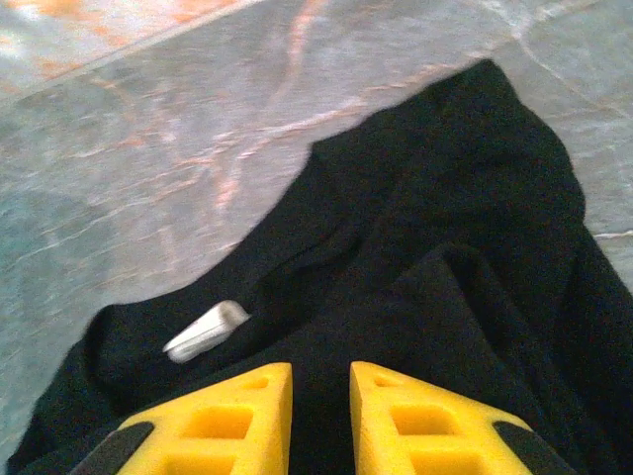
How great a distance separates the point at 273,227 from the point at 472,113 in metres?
0.079

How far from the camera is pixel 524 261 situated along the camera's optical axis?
0.329 feet

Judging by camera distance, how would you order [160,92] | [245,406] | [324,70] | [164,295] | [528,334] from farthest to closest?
[160,92] > [164,295] > [324,70] > [528,334] > [245,406]

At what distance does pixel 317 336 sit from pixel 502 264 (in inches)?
2.22

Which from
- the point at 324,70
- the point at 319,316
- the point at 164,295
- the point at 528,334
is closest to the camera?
the point at 528,334

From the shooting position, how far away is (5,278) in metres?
0.252

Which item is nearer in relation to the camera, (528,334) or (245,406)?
(245,406)

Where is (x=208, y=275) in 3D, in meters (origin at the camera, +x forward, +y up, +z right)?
(0.160, -0.017, -0.047)

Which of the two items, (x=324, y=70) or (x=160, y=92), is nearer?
(x=324, y=70)

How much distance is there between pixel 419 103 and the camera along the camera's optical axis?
0.413 feet

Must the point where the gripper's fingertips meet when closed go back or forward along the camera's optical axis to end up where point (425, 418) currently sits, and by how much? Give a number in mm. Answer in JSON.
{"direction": "back", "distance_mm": 22}

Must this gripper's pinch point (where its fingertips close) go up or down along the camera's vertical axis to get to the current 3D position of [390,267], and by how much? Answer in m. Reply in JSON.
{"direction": "up", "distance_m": 0.025}

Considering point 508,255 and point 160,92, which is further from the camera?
point 160,92

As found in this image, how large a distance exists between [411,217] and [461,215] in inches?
0.55

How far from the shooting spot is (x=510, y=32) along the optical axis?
0.116 meters

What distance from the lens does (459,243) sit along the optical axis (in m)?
0.108

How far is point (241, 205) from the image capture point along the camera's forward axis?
15.9 cm

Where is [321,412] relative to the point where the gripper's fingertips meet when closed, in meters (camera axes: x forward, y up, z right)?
(0.014, -0.014, 0.000)

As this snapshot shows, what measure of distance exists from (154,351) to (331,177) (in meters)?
0.107

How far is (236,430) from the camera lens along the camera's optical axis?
2.81 inches

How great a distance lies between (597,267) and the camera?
0.311ft

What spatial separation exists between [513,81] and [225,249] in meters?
0.120

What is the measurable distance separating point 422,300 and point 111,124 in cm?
19.7

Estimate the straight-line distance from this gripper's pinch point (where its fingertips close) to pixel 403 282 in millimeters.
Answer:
36

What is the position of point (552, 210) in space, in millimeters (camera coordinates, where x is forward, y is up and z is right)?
(99, 6, 60)

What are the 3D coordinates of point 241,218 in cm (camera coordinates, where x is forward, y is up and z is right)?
(15.8, 0.7, -3.2)

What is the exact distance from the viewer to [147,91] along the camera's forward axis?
200 mm
